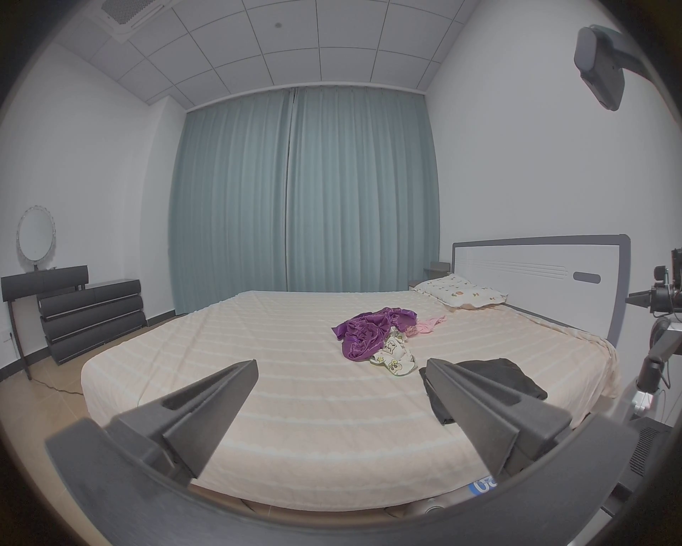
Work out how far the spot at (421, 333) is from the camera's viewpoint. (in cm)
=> Roughly 74.0cm.
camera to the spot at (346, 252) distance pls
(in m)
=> It's about 1.916m away.
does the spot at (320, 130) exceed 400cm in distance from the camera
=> No.
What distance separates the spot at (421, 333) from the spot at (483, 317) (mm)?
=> 440mm or so.
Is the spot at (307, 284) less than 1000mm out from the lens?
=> No.
